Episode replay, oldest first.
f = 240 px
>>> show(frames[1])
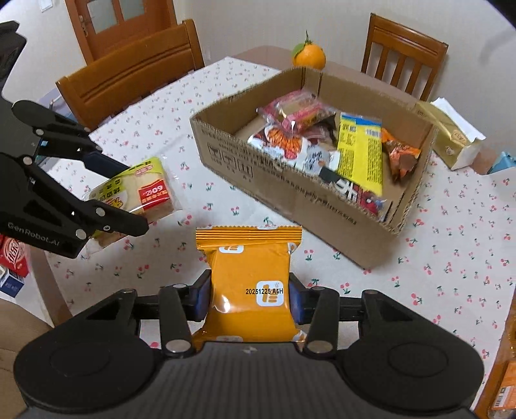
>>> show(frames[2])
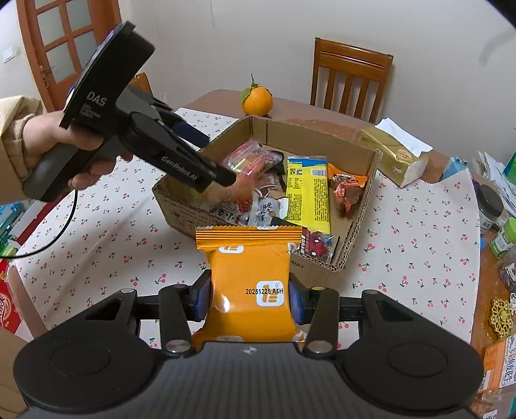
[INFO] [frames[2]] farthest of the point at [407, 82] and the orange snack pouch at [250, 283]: point at [407, 82]
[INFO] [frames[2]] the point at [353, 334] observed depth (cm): 24.5
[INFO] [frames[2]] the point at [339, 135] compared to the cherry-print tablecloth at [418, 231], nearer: cherry-print tablecloth at [418, 231]
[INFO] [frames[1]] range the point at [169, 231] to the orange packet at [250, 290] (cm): 17.9
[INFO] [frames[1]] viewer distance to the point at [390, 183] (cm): 27.0
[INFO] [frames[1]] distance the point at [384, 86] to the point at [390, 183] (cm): 38.7
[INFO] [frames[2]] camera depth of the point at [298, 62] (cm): 108.1
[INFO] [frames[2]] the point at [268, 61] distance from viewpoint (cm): 115.8
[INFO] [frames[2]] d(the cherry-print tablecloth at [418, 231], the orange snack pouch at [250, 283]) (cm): 35.1
